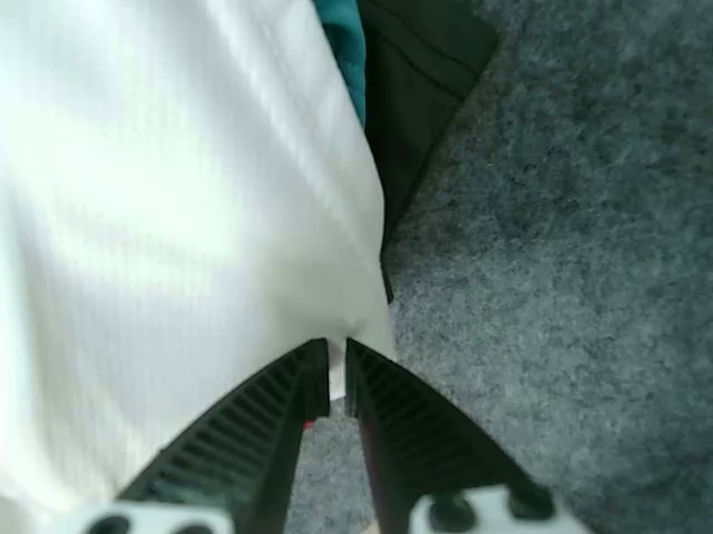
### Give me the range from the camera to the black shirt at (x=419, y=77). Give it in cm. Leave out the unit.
12.6

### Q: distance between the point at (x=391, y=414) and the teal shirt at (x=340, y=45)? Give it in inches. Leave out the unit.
3.2

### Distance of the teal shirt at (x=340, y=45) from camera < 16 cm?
yes

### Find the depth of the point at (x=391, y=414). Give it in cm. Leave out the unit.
9.8

